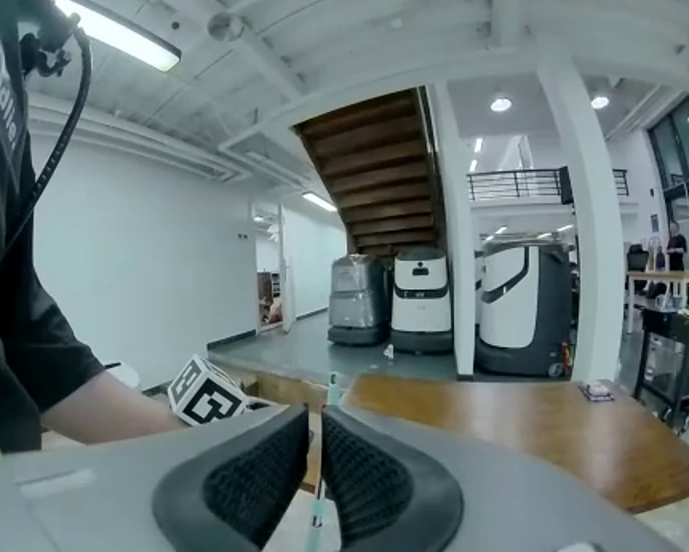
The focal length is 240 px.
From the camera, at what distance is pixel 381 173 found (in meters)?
2.733

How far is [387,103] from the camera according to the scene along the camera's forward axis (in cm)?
198.0

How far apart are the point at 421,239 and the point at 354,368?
211.3 centimetres

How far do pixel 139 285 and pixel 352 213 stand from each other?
8.972ft

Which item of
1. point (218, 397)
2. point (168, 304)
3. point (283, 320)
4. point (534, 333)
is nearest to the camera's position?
point (218, 397)

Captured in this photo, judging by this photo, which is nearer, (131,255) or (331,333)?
(131,255)

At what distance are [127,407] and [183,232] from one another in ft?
9.256

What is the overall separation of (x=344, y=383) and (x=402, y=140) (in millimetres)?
2437

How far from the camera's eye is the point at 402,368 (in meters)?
2.058

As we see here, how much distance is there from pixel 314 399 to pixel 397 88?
2639mm

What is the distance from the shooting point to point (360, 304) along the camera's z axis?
108.77 inches

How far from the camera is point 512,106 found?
4.795 metres

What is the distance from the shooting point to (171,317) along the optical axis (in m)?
2.251

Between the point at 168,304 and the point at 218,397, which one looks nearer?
the point at 218,397

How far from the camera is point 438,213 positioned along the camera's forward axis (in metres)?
3.149

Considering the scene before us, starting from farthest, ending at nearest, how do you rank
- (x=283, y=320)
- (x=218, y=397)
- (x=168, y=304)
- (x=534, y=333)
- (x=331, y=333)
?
1. (x=283, y=320)
2. (x=331, y=333)
3. (x=168, y=304)
4. (x=534, y=333)
5. (x=218, y=397)

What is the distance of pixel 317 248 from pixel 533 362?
13.895 ft

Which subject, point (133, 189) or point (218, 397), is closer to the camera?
point (218, 397)

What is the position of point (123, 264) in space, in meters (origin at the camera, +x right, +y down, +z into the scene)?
(-2.113, -0.131, 1.784)

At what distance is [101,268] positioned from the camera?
62.21 inches

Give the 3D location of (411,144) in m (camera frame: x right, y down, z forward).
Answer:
(0.726, -1.380, 2.379)

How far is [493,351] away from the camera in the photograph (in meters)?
1.743

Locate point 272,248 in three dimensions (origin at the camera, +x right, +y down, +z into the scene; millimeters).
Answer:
(-1229, -476, 4015)
